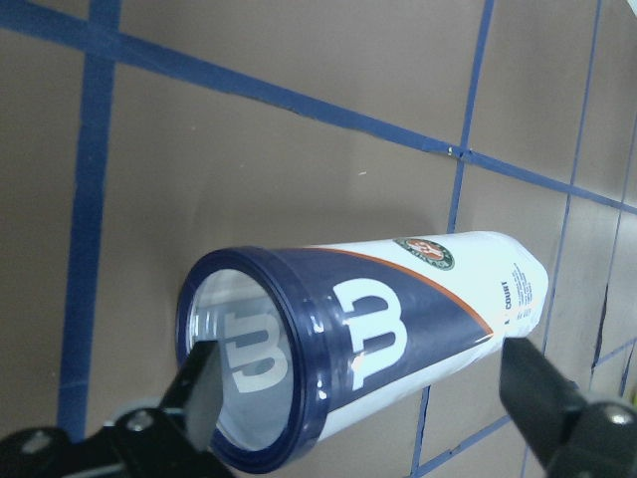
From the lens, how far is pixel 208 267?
0.172 m

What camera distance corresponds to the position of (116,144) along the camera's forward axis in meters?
0.163

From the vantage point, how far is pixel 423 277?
193mm

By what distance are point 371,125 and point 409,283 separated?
0.107 metres

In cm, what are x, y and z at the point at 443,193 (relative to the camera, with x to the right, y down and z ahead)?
(8.0, -3.0, 31.9)

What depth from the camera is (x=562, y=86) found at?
44.4 cm

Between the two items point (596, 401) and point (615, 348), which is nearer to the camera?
point (596, 401)

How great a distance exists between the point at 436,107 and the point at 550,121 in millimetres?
196

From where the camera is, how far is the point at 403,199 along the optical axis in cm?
28.7

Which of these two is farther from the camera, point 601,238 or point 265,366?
point 601,238

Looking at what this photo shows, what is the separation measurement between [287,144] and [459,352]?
12.2cm

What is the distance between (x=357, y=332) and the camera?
156 millimetres

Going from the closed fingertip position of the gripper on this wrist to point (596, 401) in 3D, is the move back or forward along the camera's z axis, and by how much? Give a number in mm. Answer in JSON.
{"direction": "back", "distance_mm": 53}

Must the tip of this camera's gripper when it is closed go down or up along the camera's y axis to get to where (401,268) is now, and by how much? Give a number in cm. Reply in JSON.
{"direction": "up", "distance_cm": 2.6}

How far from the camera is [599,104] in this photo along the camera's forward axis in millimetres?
530

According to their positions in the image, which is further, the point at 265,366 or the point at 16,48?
the point at 265,366

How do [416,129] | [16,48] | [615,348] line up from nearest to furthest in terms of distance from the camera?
[16,48] < [416,129] < [615,348]

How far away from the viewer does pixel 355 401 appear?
0.157m

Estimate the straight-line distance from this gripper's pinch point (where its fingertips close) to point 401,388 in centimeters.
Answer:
3.3

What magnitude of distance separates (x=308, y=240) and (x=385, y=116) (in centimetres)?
8.7

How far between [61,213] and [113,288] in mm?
32

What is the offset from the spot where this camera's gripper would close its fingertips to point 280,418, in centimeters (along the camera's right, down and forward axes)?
(-2.7, 2.3, 0.0)

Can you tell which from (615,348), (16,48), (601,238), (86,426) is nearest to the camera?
(16,48)

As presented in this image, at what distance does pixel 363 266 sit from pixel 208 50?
10.4cm

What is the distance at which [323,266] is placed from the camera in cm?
16.5

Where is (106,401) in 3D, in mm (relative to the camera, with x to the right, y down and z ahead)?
(-82, 61, 173)

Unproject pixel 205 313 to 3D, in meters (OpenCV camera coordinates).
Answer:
(-0.047, 0.029, 0.181)
